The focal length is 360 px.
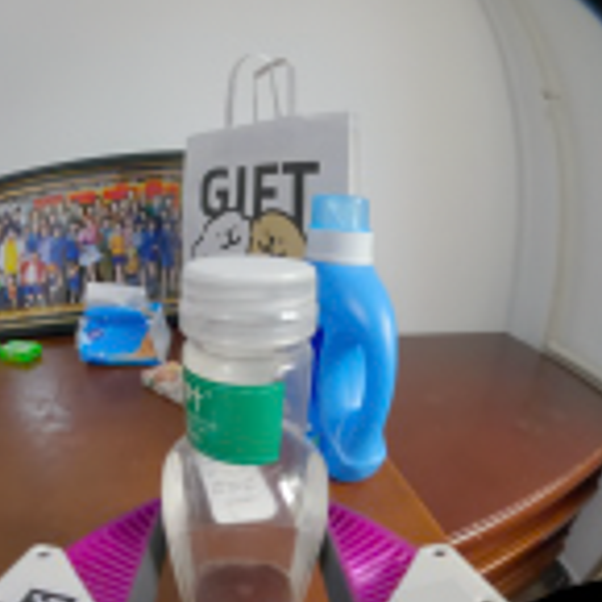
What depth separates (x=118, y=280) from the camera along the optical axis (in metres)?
0.62

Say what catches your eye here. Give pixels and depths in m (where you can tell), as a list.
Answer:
- clear plastic bottle [242,462]
- blue detergent jug [350,338]: 0.287 m
- white gift bag [267,184]: 0.442 m

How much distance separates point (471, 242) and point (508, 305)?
0.28 m

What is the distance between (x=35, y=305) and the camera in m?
0.56

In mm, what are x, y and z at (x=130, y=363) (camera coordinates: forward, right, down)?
(483, -247, 86)

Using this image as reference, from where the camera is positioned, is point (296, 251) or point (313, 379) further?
point (296, 251)

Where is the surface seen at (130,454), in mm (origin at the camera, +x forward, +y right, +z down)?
(291, -158, 142)

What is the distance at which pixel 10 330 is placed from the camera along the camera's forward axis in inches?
20.97

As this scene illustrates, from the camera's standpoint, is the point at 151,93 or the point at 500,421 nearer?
the point at 500,421

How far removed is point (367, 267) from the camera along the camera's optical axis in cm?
30.0

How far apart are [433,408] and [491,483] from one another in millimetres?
185

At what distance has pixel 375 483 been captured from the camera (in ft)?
0.96

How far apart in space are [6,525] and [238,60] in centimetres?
89.4

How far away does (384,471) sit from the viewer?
1.021 feet

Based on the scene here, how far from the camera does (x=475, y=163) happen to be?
90.9cm

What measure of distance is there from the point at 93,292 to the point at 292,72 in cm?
42.5

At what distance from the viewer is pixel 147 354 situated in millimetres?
490
